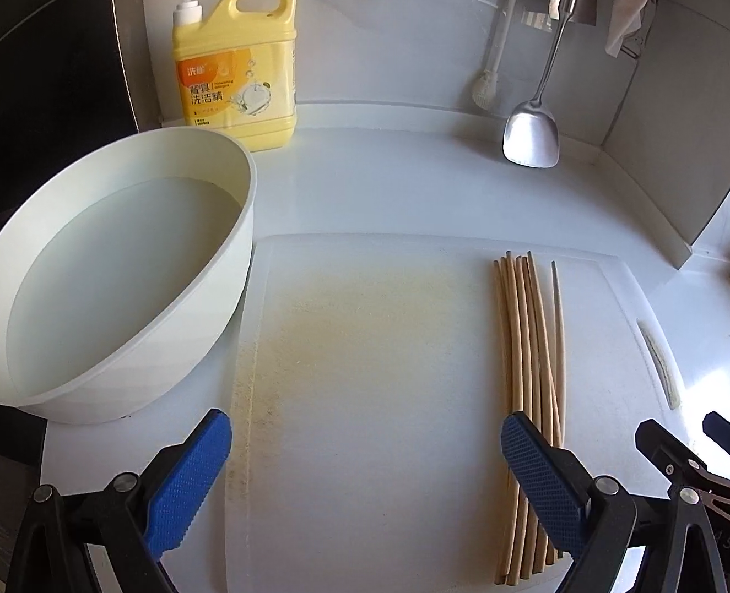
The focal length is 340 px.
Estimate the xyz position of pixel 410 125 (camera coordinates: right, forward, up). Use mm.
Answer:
(64, 442, 249)

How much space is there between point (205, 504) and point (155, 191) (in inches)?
11.42

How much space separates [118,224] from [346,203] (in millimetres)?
227

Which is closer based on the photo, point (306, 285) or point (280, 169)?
point (306, 285)

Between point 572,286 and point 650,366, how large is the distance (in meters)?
0.111

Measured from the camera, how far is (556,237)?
32.6cm

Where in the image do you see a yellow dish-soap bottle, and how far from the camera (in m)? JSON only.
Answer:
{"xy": [235, 66], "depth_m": 0.281}

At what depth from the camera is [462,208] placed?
1.093 ft

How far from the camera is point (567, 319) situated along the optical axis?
0.243 meters

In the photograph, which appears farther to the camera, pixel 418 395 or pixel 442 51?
pixel 442 51

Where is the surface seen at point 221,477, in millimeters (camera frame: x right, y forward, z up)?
(-82, 159, -101)

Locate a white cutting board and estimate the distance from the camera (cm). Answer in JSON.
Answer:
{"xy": [378, 347], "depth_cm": 21.5}

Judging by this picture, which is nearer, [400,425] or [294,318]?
[400,425]

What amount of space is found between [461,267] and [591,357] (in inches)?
5.20

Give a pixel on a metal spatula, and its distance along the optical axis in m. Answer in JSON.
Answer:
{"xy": [533, 132], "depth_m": 0.381}

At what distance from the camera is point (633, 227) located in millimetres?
383

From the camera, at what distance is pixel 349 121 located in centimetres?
43.0

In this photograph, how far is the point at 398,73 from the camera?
0.390 metres

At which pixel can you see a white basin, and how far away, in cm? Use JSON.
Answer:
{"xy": [108, 281], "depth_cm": 21.5}

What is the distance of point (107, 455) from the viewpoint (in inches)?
6.15

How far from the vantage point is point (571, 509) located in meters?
0.056
